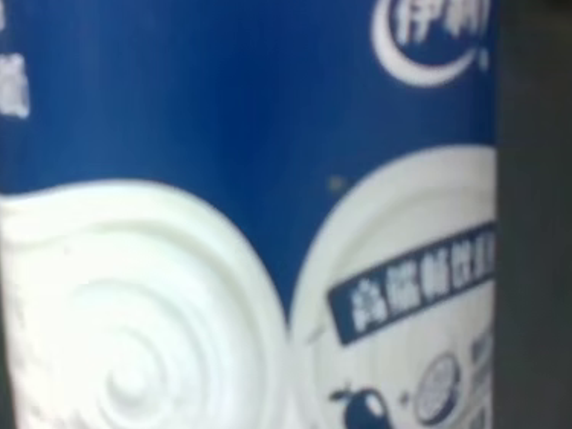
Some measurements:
(1) i need the depth for the surface at (x=545, y=199)
1. 32 centimetres
2. 19 centimetres
3. 54 centimetres
Solution: 1
(2) Please report the distance between the lens and the surface at (x=571, y=90).
1. 34 centimetres
2. 52 centimetres
3. 81 centimetres
Solution: 1
(3) Camera distance of the surface at (x=504, y=63)?
1. 16 centimetres
2. 34 centimetres
3. 23 centimetres
4. 51 centimetres
Solution: 2
(4) What's the distance to the surface at (x=516, y=246) from the camera position?
1. 20 centimetres
2. 31 centimetres
3. 48 centimetres
4. 74 centimetres
Solution: 2
